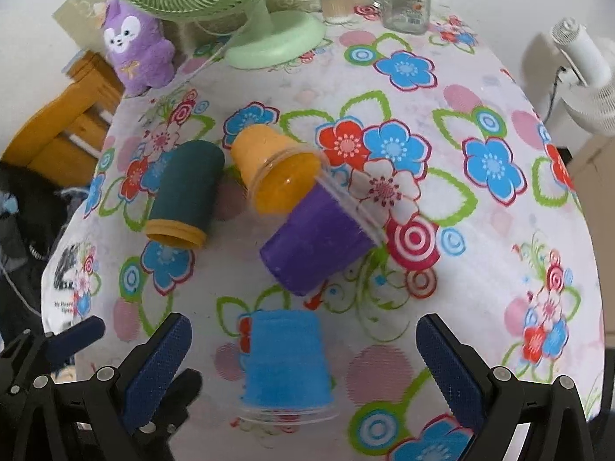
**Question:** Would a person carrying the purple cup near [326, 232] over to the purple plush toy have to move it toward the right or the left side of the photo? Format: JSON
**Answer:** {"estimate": "left"}

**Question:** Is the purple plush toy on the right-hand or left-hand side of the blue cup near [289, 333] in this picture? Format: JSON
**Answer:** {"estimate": "left"}

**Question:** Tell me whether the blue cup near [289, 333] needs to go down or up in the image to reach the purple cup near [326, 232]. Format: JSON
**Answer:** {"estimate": "up"}

